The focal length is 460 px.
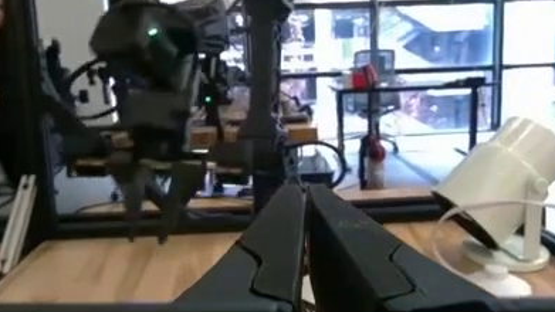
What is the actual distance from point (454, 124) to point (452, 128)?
4.8 cm

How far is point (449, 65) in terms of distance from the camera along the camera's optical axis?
444.5 centimetres

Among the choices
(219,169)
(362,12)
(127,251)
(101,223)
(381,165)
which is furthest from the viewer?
(362,12)

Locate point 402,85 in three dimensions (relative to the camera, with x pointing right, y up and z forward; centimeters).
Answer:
(111.2, 63.0, 411.6)

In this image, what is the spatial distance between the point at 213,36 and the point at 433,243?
1.304 feet

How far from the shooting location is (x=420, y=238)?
26.96 inches

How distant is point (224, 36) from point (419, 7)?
4.28 meters

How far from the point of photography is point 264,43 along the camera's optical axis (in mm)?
692

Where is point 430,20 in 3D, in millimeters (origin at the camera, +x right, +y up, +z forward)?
(1470, 1302, 4390)

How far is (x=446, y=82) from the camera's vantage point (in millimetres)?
4364

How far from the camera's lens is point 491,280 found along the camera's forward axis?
1.711 feet

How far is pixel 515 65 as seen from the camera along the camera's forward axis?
4.41 meters

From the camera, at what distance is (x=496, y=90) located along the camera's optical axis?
14.610ft

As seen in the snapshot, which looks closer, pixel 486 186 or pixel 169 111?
pixel 169 111

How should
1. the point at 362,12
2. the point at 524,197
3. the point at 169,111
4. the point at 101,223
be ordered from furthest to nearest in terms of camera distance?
the point at 362,12 → the point at 101,223 → the point at 524,197 → the point at 169,111

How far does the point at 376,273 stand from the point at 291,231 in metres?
0.02

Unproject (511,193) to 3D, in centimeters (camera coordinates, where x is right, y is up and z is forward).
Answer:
(27.7, -4.4, 55.4)

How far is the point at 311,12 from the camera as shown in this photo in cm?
436.4

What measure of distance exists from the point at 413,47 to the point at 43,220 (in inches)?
166.38

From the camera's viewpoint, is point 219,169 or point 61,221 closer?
point 219,169

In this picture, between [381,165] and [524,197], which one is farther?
[381,165]

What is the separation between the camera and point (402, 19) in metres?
4.39

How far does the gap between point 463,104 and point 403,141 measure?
0.66 meters
